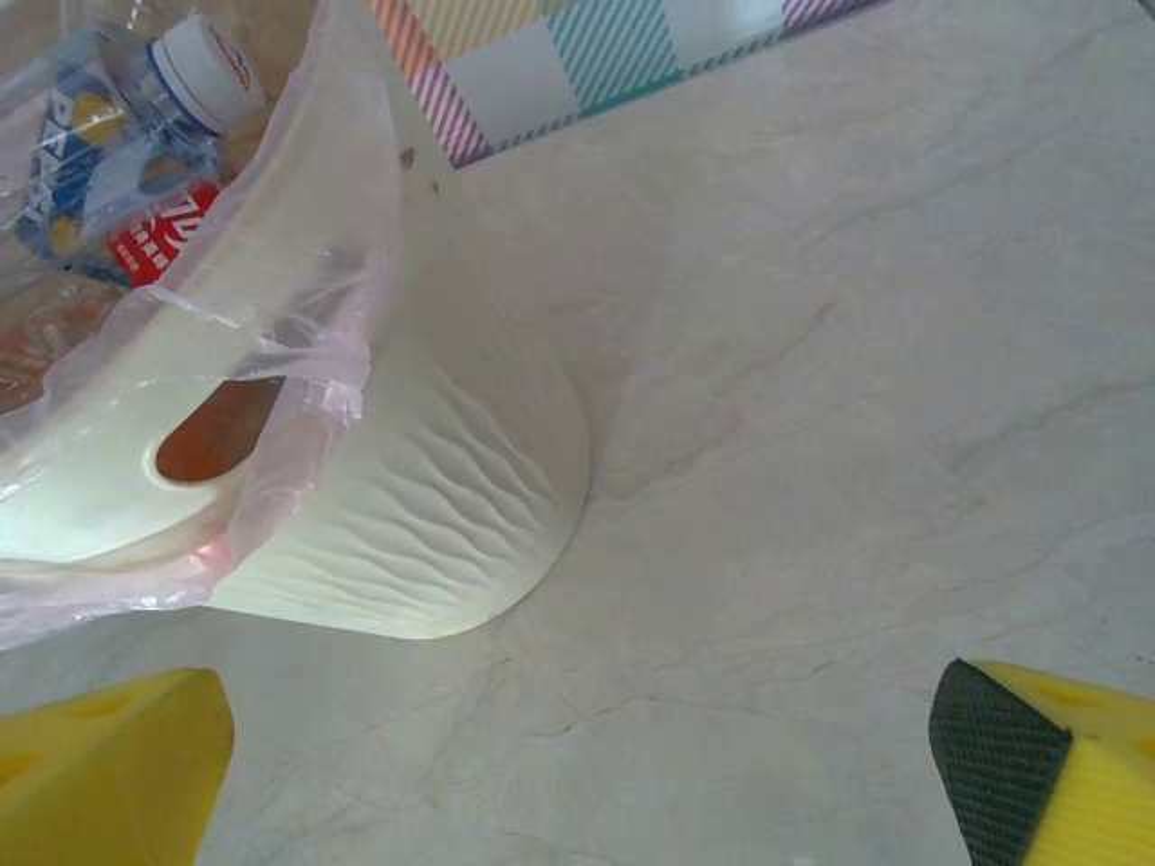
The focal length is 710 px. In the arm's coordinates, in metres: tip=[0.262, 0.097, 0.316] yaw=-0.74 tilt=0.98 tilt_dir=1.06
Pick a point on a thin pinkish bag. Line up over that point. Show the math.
Thin pinkish bag: pixel (309, 386)
Where the gripper would land: (779, 778)
Error right in the picture ≈ -0.097 m
Error up in the picture ≈ 0.097 m
Picture right, in the arm's axes = (cos(yaw), sin(yaw)) = (cos(-0.74), sin(-0.74)) = (0.738, -0.674)
Picture up, in the arm's axes = (-sin(yaw), cos(yaw)) = (0.674, 0.738)
Move = error right × picture right + error up × picture up = -0.097 × (0.738, -0.674) + 0.097 × (0.674, 0.738) = (-0.006, 0.137) m
New position = tip + move = (0.262, 0.097) + (-0.006, 0.137) = (0.256, 0.234) m
Distance to move = √((-0.006)² + 0.137²) = 0.137 m
Lined up to begin with (within 0.02 m)? 0.137 ≥ 0.02, so no
